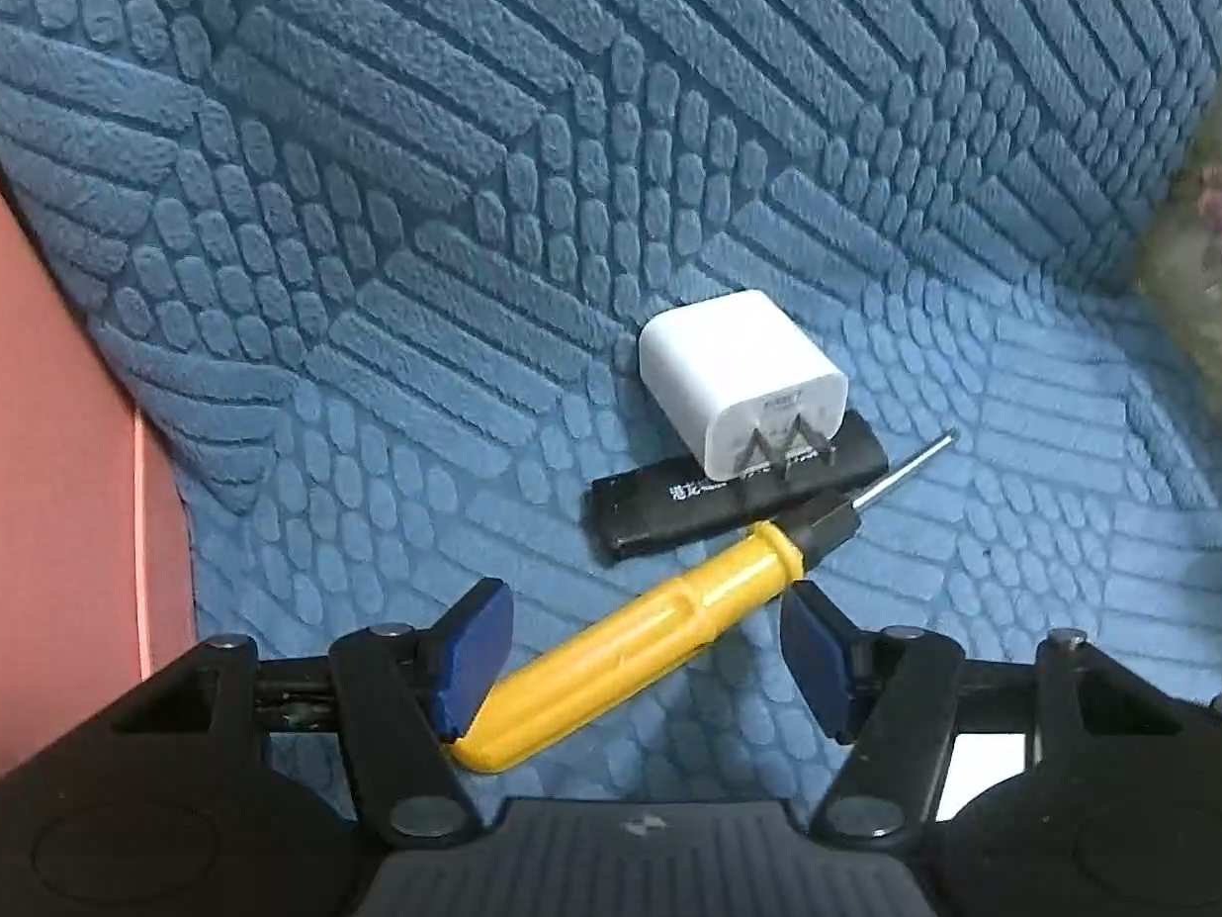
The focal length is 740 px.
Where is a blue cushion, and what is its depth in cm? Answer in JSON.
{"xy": [367, 113], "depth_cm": 13.8}
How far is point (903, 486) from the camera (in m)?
0.210
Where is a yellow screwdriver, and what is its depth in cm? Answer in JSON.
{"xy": [609, 662], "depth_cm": 16.3}
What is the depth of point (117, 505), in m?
0.144
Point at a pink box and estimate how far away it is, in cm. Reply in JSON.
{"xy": [21, 514], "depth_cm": 10.3}
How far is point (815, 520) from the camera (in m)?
0.187
